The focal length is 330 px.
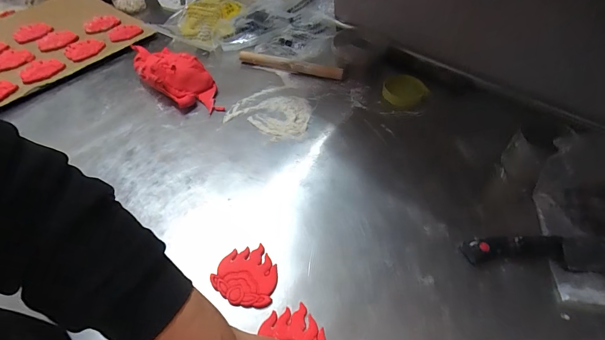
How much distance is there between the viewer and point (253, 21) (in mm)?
769

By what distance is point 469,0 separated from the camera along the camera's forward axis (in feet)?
2.59

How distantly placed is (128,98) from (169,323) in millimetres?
562

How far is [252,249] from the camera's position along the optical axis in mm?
458

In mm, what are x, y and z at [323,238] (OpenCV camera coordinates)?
(30, 99, 469)

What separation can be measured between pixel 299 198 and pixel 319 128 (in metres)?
0.17

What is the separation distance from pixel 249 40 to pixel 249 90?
0.17 meters

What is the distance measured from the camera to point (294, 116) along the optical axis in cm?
63.6

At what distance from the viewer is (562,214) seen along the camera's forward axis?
18.98 inches

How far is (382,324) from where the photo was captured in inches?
15.86

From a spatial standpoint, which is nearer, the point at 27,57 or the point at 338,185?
the point at 338,185

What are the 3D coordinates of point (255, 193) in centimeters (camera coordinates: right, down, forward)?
(-7.6, 3.7, 52.3)

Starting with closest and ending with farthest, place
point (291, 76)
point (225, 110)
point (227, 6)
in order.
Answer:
point (225, 110) < point (291, 76) < point (227, 6)

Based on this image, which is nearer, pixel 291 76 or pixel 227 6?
pixel 291 76

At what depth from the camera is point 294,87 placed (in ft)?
2.30

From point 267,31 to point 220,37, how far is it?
11.2 cm

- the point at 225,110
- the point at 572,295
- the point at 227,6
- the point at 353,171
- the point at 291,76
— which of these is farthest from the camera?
the point at 227,6

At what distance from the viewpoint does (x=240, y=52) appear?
2.495 feet

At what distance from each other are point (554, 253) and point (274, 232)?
382mm

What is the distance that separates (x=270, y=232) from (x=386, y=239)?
167 millimetres

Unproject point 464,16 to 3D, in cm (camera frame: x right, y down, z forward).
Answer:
(42.8, -40.5, 85.8)

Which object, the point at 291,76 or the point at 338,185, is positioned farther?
the point at 291,76

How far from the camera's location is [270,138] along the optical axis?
0.60m
